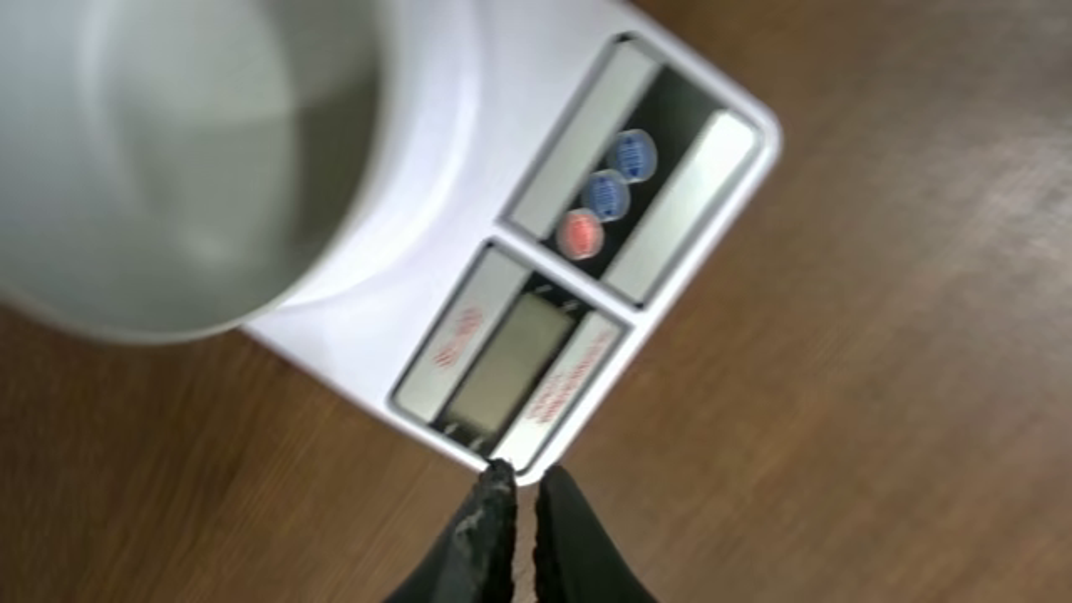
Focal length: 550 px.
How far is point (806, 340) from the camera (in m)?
0.193
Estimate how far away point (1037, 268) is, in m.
0.182
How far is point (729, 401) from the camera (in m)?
0.199
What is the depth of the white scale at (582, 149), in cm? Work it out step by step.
Actual size ≈ 10.3 cm
Edge pixels: (384, 133), (662, 316)
Apparent size = √((662 − 384)² + (316 − 133)²) = 333 px
Depth = focal length × actual size / apparent size = 550 × 10.3 / 333 = 17.0 cm
